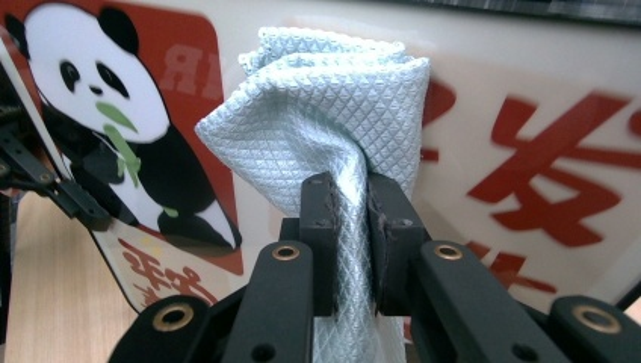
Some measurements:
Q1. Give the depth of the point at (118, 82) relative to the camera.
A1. 147 mm.

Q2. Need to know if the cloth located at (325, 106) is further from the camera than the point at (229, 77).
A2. No.

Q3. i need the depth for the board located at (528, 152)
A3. 93 mm.

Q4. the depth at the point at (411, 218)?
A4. 75 mm.

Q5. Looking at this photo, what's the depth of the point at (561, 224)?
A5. 99 mm.

